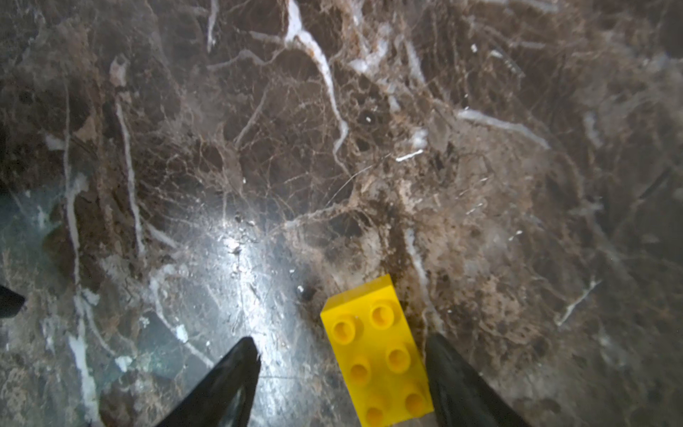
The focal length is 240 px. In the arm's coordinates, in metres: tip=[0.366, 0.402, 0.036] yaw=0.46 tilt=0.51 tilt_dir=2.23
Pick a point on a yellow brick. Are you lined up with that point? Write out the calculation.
Yellow brick: pixel (377, 355)
Spot straight below the gripper: (342, 349)
Offset right in the image ≈ 0.014 m
Offset up in the image ≈ 0.000 m
Image right, in the arm's axes = (cos(yaw), sin(yaw)) = (cos(0.46), sin(0.46)) = (0.896, 0.444)
Image up, in the arm's axes = (-sin(yaw), cos(yaw)) = (-0.444, 0.896)
Move = offset right * image right + offset up * image up = 0.014 * (0.896, 0.444) + 0.000 * (-0.444, 0.896) = (0.013, 0.006) m
New position = tip + move = (0.366, 0.402) + (0.013, 0.006) = (0.379, 0.408) m
Distance to move = sqrt(0.013^2 + 0.006^2) = 0.014 m
Lined up (within 0.02 m)? 0.014 < 0.02, so yes
